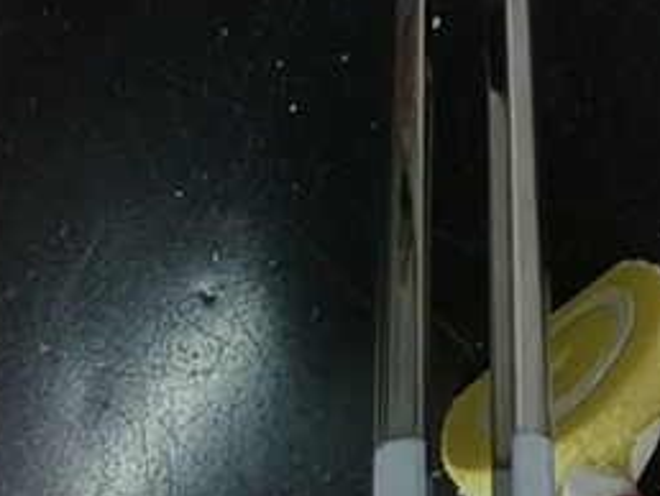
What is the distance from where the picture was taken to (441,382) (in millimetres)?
186

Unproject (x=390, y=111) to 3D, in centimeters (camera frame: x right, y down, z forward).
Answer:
(1.2, -2.8, 17.6)

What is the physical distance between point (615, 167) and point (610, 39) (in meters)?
0.027

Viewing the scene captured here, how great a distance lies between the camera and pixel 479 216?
18.0 cm

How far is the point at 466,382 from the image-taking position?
0.185 m

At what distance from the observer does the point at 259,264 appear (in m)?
0.183

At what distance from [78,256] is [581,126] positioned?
110 mm

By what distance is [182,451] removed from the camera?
0.192m

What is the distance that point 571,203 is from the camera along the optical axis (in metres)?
0.179

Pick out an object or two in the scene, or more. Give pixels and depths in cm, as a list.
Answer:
- black tray (62,200): 18.2 cm
- yellow roll (635,382): 14.0 cm

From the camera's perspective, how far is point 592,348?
151 mm

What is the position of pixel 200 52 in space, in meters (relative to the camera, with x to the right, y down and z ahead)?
(-0.027, -0.040, 0.176)

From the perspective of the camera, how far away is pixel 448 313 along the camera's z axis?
18.4cm

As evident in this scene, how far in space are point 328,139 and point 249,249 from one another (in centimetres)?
2.8

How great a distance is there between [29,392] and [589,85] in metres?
0.139
